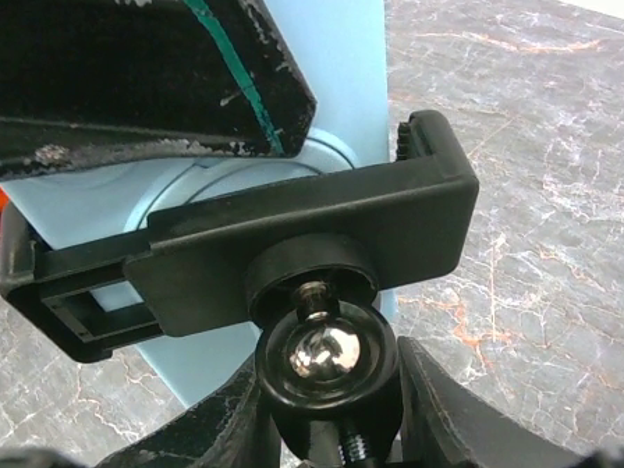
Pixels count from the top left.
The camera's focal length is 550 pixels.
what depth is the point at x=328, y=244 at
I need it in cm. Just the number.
10.6
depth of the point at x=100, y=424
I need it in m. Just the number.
0.292
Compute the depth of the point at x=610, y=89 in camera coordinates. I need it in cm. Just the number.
45.0
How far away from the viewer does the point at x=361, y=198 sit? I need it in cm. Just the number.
10.5
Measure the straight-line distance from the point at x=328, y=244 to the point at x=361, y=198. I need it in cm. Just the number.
1.1
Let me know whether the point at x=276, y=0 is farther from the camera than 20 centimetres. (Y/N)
N
